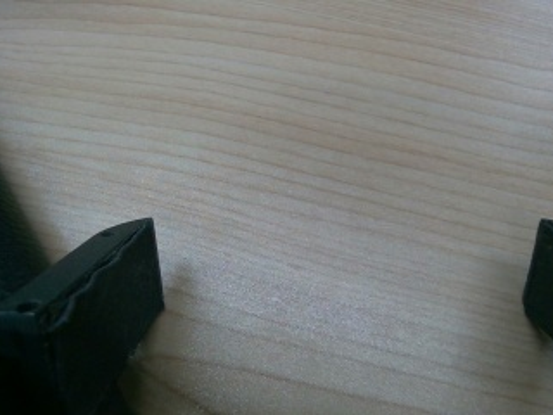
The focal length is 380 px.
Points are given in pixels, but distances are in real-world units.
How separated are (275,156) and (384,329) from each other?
0.058 metres

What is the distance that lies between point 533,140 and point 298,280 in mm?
85

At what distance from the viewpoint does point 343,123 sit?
0.119 m

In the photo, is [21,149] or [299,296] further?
[21,149]

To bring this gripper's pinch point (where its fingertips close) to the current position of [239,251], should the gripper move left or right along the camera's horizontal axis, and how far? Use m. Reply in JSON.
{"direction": "left", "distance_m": 0.028}

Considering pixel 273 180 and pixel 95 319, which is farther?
pixel 273 180

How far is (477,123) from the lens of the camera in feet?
0.374

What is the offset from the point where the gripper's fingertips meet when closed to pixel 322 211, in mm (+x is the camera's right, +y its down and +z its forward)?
(-6, -5, -6)

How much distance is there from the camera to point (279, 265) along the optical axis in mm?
99

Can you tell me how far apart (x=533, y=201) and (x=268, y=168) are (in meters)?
0.077

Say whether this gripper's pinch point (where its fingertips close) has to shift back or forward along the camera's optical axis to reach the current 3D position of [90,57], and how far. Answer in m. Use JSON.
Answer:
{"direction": "forward", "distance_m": 0.030}

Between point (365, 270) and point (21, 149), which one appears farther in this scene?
point (21, 149)

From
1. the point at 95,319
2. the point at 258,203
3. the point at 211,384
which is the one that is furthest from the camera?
the point at 258,203

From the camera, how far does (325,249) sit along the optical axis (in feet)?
0.328

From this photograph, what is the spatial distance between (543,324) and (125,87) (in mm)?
141

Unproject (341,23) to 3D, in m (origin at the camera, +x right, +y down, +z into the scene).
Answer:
(0.025, -0.070, 0.140)

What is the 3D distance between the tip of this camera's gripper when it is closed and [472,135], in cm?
5.2

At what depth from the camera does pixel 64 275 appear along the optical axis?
0.208 feet

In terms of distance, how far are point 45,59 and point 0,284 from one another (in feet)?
0.318

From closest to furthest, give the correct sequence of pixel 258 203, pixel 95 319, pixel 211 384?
pixel 95 319
pixel 211 384
pixel 258 203

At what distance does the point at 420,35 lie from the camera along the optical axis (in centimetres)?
13.4

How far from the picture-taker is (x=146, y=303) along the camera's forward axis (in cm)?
8.0

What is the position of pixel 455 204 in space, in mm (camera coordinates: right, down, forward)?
(51, -1, 102)

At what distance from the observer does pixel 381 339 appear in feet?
0.290

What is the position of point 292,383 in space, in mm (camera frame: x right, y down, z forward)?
(4, 40, 86)

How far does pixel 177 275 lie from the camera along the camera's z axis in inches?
3.96

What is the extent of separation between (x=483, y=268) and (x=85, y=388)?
91 millimetres
